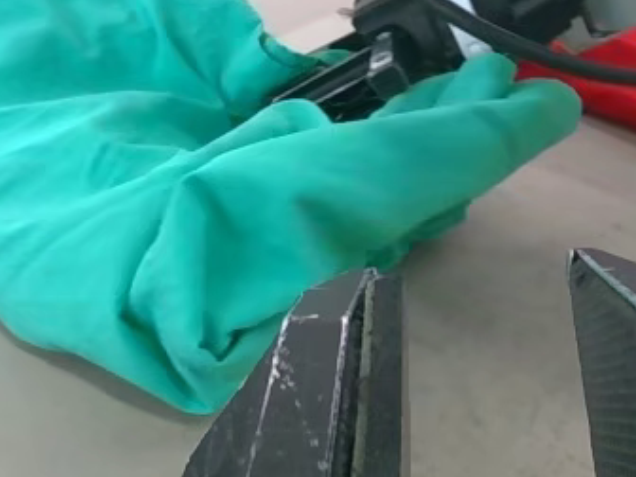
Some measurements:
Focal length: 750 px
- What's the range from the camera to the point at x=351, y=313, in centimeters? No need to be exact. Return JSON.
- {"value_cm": 8}
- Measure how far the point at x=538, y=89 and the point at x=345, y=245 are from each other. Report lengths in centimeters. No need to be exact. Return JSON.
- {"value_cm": 9}
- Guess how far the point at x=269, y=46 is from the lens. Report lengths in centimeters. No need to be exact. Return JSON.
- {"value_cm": 31}
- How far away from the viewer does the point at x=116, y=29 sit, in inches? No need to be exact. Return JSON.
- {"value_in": 13}
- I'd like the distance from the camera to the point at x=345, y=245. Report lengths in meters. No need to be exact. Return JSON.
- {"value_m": 0.22}
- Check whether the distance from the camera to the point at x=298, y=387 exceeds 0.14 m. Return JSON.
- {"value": false}
